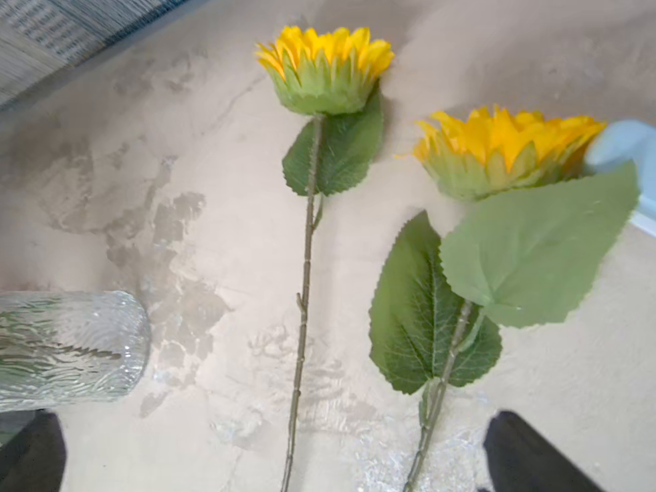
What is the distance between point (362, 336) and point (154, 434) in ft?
0.625

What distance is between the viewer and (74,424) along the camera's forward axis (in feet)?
1.329

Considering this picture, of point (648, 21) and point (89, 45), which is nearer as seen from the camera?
point (648, 21)

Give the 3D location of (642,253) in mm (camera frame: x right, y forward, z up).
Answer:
(146, 233, -1)

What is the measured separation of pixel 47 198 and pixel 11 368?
0.830ft

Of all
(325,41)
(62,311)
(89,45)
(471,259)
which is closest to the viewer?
(471,259)

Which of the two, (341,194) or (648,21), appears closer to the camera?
(648,21)

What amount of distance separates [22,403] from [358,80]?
0.305 metres

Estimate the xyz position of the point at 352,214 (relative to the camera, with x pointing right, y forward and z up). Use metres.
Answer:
(0.015, 0.303, 0.021)

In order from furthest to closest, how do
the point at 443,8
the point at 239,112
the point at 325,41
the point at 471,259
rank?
the point at 239,112 → the point at 443,8 → the point at 325,41 → the point at 471,259

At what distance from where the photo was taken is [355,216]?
0.302 metres

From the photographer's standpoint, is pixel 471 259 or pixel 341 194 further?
pixel 341 194

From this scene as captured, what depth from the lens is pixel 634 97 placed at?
0.240 meters

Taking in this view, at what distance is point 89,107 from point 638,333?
505 mm

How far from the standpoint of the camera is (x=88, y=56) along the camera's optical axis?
1.656 feet

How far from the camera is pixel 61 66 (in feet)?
1.694

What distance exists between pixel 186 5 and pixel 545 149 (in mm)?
368

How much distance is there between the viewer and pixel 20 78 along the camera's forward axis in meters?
0.530

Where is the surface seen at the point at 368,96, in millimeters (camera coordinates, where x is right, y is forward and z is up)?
(26, 300, 95)

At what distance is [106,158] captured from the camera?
1.433 ft

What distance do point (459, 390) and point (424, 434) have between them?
1.12 inches

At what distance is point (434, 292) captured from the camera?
258 mm

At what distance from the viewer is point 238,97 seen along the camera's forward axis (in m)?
0.363
